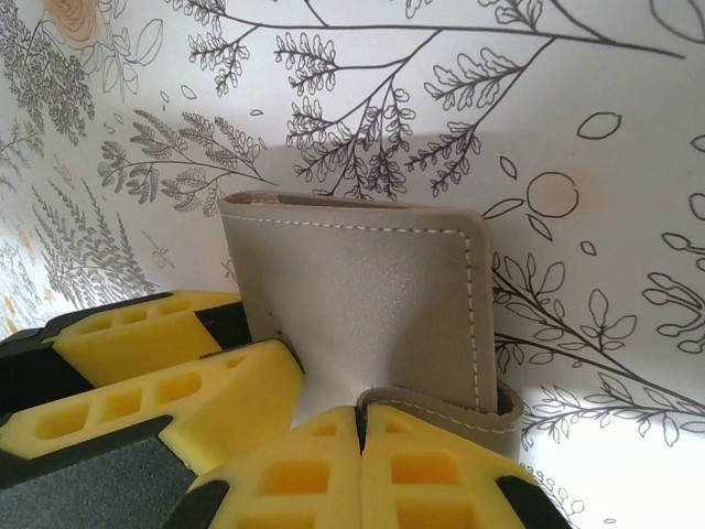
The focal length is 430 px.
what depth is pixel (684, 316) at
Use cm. ~7.4 cm
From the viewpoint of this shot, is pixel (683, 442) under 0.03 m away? no
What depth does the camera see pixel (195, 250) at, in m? ~0.162 m
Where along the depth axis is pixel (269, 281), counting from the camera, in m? ~0.111 m
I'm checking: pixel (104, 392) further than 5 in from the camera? no
